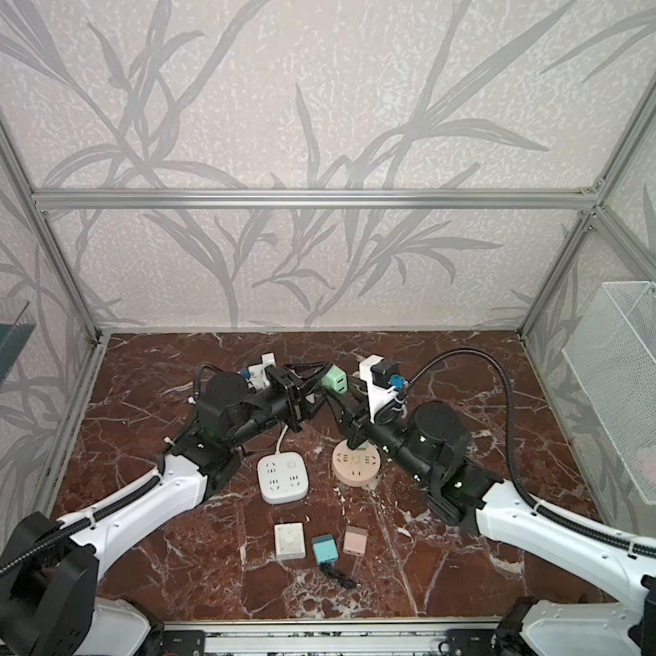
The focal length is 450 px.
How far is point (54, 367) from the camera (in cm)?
110.9
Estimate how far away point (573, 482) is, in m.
0.962
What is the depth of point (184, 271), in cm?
113.8
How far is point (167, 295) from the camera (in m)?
1.195
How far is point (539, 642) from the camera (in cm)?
61.7
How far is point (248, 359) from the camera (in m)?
1.181
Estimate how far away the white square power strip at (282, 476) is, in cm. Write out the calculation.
Real span ≈ 10.0 cm
Edges: (258, 481), (307, 472)
Span in pixels = √((307 - 258)² + (481 - 472)²) = 50 px
Distance from the camera = focal length × real span / span in pixels = 450 × 10.0 / 50 = 90.0 cm
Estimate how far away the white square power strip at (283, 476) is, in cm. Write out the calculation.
Real span ≈ 10.4 cm
Edges: (278, 452), (288, 501)
Span in pixels = √((288 - 278)² + (501 - 452)²) = 50 px
Distance from the camera = focal length × real span / span in pixels = 450 × 10.4 / 50 = 93.6 cm
